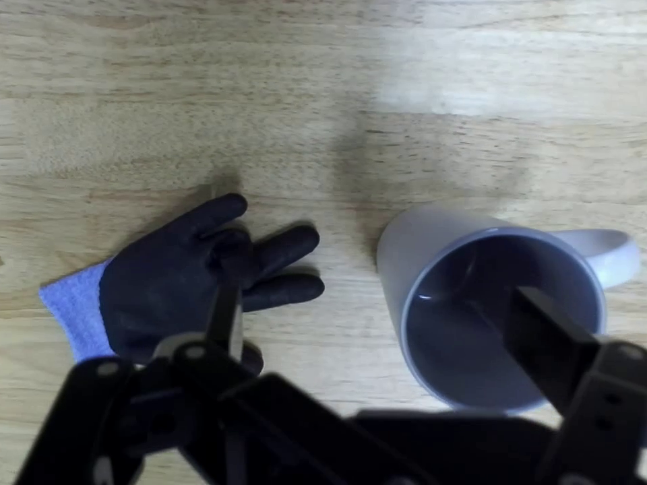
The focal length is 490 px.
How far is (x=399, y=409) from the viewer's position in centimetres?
36.4

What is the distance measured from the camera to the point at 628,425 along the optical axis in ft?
0.294

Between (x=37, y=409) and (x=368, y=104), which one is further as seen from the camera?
(x=37, y=409)

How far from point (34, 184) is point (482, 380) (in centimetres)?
29.9

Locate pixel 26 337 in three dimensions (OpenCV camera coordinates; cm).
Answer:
(-21.5, 6.9, 34.3)

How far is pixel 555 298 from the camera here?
241 millimetres

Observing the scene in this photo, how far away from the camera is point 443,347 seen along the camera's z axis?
271 mm

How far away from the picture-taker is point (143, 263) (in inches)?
12.42

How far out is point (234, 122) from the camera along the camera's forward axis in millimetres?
315

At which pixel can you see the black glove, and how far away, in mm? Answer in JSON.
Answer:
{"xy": [153, 289], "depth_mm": 319}

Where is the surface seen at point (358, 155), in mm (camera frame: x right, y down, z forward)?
(22, -56, 322)

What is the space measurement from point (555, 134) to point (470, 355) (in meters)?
0.156

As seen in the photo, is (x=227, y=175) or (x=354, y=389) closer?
(x=227, y=175)

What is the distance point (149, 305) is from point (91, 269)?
4.8 cm

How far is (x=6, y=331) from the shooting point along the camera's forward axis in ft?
1.118

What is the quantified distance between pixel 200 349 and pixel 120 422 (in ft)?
0.078

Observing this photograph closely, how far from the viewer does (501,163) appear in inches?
12.83

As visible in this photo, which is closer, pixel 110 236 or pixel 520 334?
pixel 520 334
